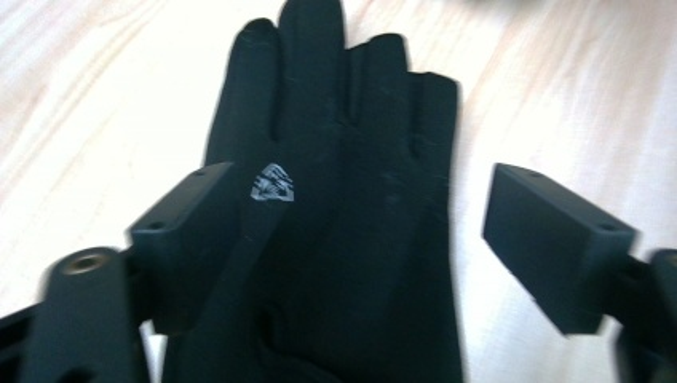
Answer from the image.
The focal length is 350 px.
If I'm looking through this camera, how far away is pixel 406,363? 115 mm.
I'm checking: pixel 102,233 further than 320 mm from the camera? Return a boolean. False
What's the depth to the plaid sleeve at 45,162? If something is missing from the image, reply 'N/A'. N/A
